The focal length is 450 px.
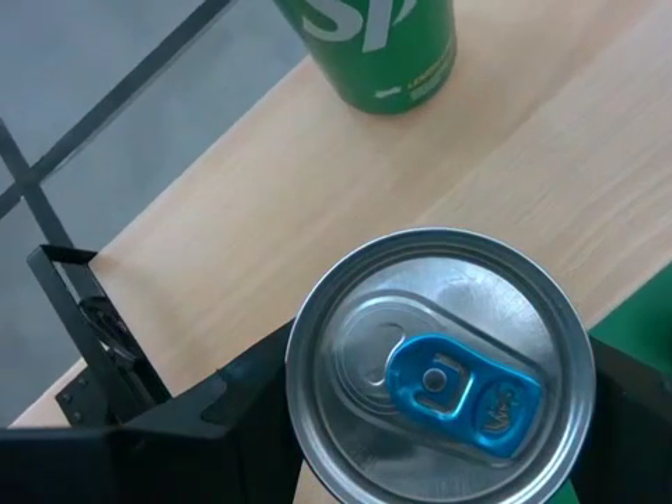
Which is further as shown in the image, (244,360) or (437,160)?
(437,160)

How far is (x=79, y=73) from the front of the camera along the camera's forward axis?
161.6 cm

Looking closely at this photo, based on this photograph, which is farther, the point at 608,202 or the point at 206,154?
the point at 206,154

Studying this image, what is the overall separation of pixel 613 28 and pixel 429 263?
0.629 ft

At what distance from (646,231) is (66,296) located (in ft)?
0.87

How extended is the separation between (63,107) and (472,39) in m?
1.75

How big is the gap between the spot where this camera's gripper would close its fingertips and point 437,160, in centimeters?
12.8

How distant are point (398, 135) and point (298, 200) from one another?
0.06 metres

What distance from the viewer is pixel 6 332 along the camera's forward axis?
157.2cm

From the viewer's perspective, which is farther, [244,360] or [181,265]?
[181,265]

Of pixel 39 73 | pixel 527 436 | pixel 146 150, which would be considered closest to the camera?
pixel 527 436

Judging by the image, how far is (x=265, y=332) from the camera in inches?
9.10

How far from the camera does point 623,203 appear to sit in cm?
18.7

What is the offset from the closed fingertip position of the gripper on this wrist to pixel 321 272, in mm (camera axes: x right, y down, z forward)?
(-28, -10, 118)

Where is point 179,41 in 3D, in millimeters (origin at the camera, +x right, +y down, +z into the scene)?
(-493, -672, 1503)

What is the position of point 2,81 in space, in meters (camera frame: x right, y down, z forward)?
(-1.167, -0.598, 1.718)

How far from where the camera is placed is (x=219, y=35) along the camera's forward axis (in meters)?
1.46

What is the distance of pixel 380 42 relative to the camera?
0.524 feet

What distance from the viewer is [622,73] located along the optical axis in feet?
0.63

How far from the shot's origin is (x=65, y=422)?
0.43 m

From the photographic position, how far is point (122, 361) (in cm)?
22.0

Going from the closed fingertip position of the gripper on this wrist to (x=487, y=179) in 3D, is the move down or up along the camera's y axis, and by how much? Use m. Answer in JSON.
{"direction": "up", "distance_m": 0.054}

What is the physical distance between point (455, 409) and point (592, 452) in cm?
2.5

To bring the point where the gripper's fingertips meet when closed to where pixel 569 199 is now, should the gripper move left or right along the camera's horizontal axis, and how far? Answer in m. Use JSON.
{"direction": "right", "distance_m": 0.083}

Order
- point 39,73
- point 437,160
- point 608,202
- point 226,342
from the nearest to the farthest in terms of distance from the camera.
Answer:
1. point 608,202
2. point 437,160
3. point 226,342
4. point 39,73

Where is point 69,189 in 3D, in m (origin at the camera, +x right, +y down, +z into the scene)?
(-0.861, -0.202, 1.564)
